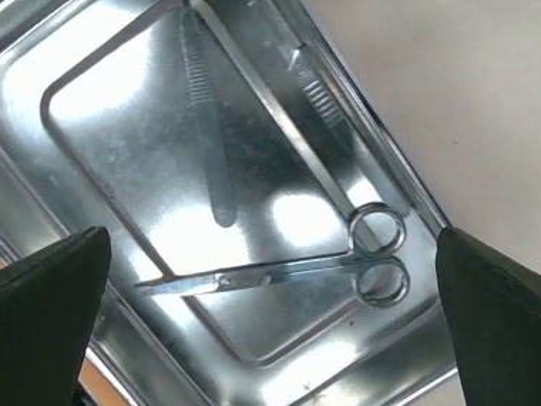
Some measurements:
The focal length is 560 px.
(1) Estimate the distance between the fingertips and the shiny rectangular steel tray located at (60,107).
(1) 22.5 cm
(2) 15.6 cm
(3) 10.9 cm
(4) 32.3 cm
Solution: (2)
